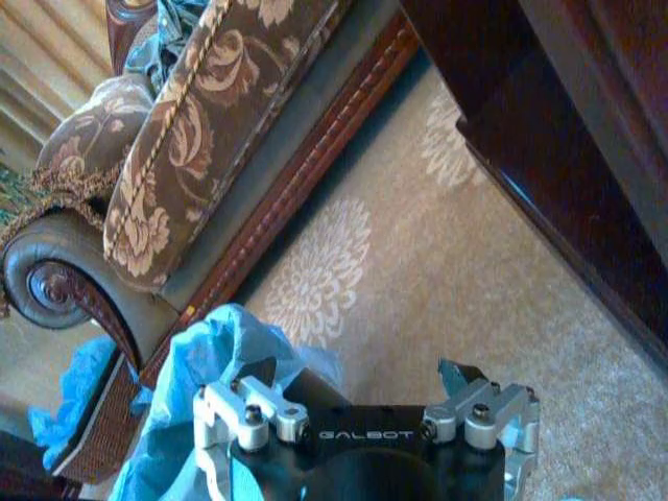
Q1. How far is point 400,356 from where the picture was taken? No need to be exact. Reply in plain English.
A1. Seen from the camera, point 400,356 lies at a depth of 21 inches.

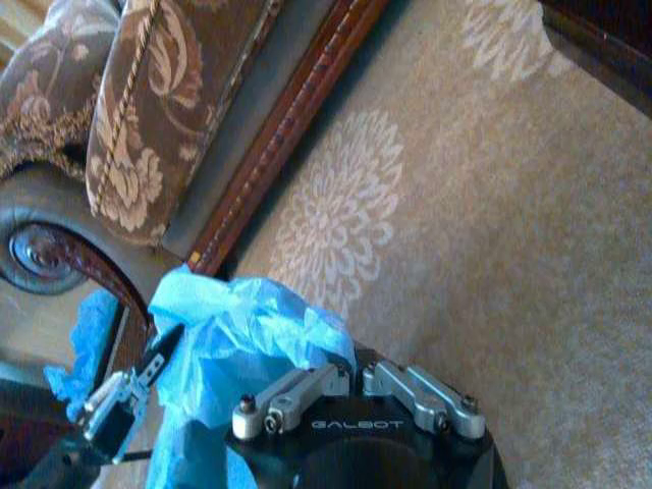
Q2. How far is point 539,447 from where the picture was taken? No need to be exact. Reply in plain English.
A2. Seen from the camera, point 539,447 lies at a depth of 13 inches.

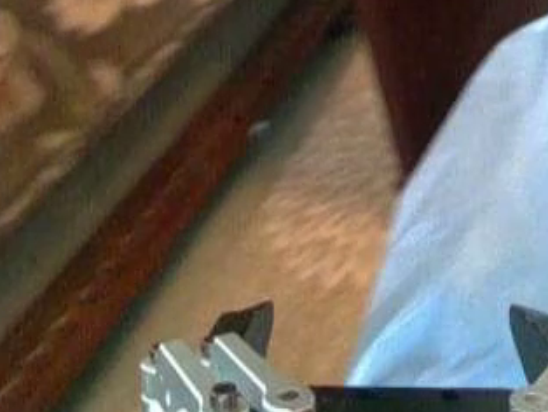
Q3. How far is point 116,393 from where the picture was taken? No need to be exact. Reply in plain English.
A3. Seen from the camera, point 116,393 lies at a depth of 33 inches.

